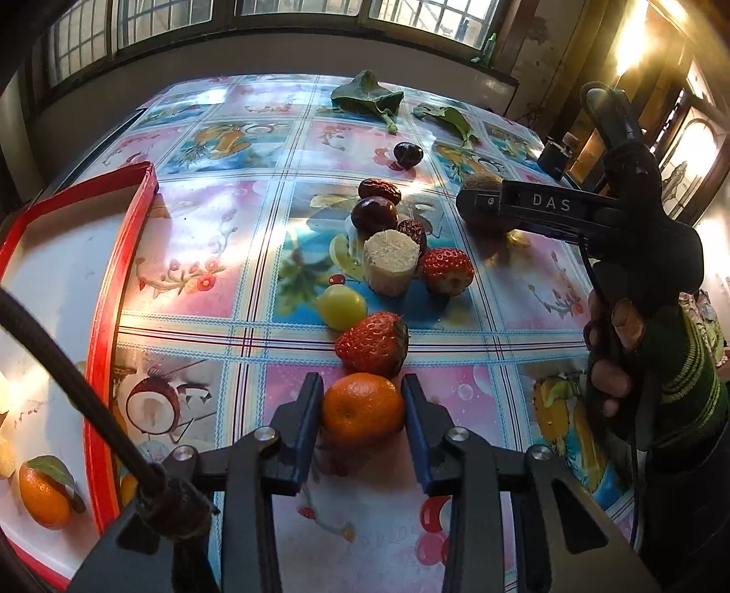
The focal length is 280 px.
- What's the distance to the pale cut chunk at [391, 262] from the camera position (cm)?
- Roughly 14.6 cm
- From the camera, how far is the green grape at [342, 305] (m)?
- Roughly 0.131 m
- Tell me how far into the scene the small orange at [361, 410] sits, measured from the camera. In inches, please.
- Roughly 3.8 in
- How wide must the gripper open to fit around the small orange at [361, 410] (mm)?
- Roughly 31 mm
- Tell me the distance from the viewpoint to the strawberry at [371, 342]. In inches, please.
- Roughly 4.4 in
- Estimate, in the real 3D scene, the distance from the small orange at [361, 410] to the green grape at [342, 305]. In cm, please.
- Roughly 5.3 cm
